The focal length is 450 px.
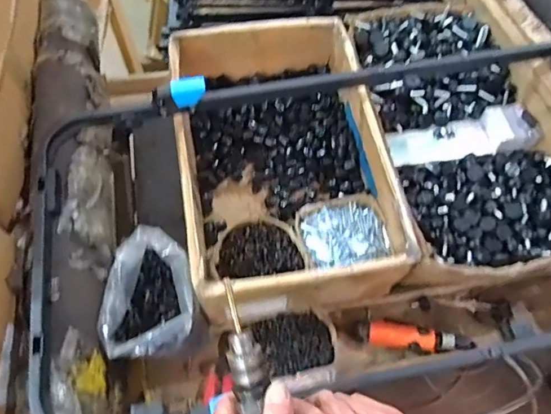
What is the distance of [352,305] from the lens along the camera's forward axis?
822mm

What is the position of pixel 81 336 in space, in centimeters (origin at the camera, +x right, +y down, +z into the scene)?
(-26.6, 17.7, 61.9)

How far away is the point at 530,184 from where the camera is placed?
79.3cm

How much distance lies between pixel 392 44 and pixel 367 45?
4.9 centimetres

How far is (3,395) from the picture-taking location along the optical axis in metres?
0.599

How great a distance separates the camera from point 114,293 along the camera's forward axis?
2.161ft

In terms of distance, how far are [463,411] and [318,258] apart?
785 mm

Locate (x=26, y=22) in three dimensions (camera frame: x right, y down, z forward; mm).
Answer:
(-453, -336, 822)

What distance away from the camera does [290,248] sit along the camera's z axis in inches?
30.71

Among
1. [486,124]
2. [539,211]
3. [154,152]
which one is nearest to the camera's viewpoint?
[539,211]

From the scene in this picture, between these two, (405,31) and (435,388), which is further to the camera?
(435,388)

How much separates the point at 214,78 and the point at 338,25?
27.4 cm

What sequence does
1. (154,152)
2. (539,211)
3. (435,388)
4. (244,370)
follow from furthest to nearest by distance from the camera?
(435,388)
(154,152)
(539,211)
(244,370)

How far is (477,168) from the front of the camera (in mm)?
822

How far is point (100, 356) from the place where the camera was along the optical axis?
638mm

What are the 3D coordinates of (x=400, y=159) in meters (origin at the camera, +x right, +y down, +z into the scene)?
(0.240, -0.091, 0.869)

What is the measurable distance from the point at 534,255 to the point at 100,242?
2.284 feet

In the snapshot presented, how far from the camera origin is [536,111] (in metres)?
0.878

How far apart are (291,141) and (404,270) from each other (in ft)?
1.189

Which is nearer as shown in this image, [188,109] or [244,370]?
[244,370]

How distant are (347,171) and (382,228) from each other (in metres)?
0.153

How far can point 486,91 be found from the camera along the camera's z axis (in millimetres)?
899
